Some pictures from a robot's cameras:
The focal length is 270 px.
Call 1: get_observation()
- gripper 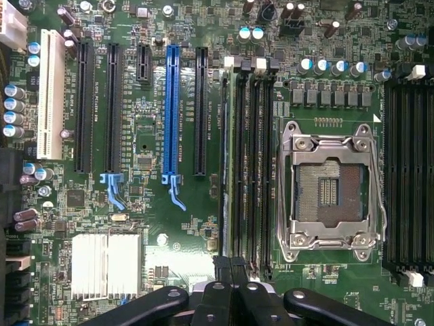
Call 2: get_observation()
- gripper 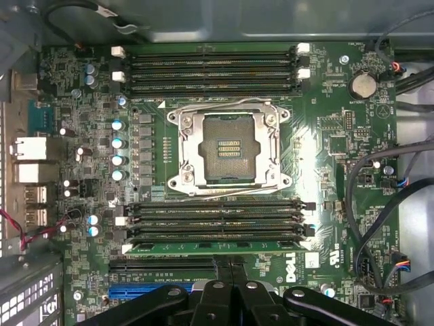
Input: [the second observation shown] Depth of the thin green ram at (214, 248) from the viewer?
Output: 20.5 centimeters
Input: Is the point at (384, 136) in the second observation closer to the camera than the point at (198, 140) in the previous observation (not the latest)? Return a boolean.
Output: False
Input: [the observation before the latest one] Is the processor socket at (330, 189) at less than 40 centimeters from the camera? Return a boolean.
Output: True
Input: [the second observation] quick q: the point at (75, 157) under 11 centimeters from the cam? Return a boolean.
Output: False
